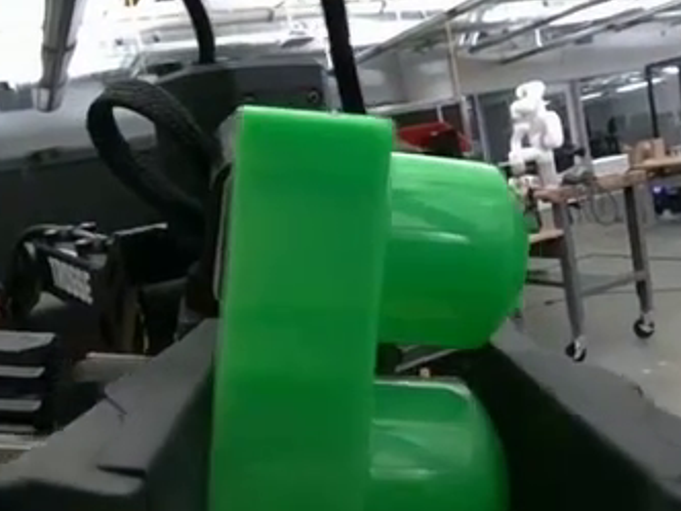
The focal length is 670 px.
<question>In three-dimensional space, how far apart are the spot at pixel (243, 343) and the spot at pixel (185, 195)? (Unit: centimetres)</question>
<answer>15.0 cm.</answer>
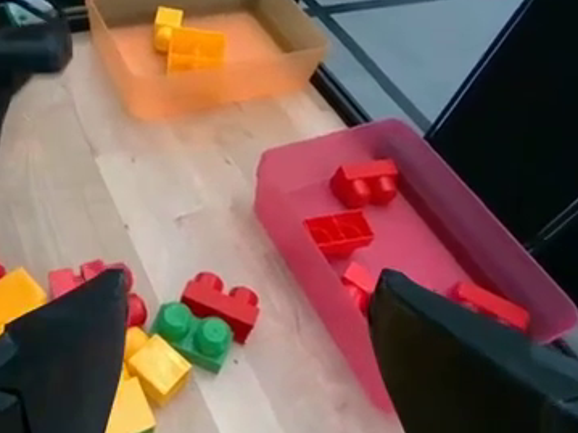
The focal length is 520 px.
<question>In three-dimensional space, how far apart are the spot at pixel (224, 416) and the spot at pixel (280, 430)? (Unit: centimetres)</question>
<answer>4.5 cm.</answer>
